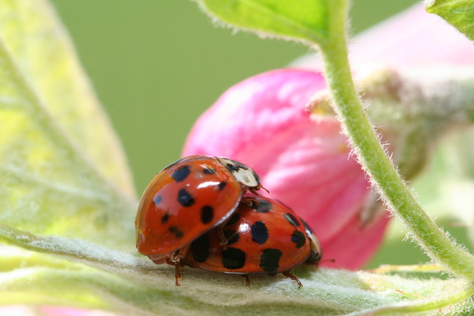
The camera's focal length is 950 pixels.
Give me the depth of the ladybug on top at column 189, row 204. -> around 4.2 cm
